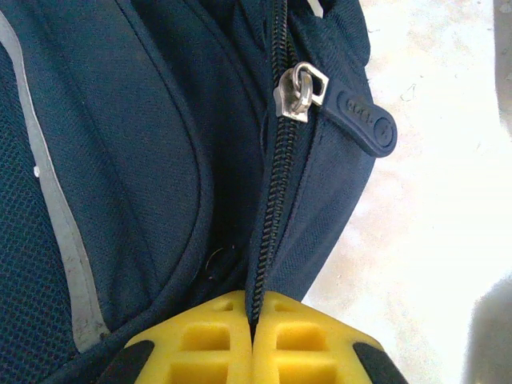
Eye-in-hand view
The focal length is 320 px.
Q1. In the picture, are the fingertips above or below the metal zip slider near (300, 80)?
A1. Below.

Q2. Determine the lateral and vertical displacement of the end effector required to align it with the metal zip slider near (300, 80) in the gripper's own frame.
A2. Right by 11 millimeters and up by 64 millimeters.

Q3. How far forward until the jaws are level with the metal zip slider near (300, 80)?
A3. 9 millimeters.

